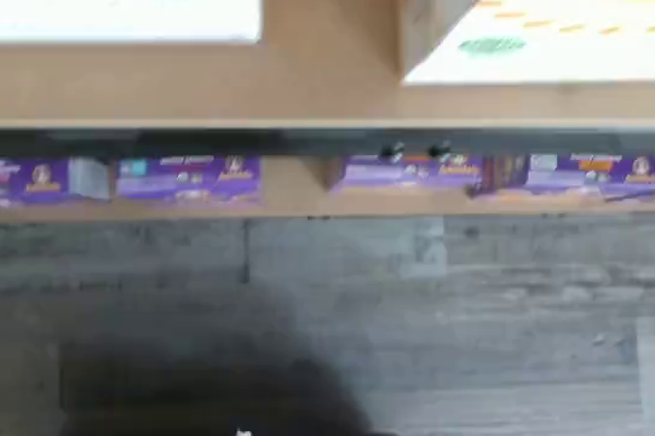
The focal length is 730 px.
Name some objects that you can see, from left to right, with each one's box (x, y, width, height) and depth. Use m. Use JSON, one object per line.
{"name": "purple box", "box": [116, 156, 146, 49], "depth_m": 0.702}
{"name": "purple box", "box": [332, 155, 151, 35], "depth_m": 0.710}

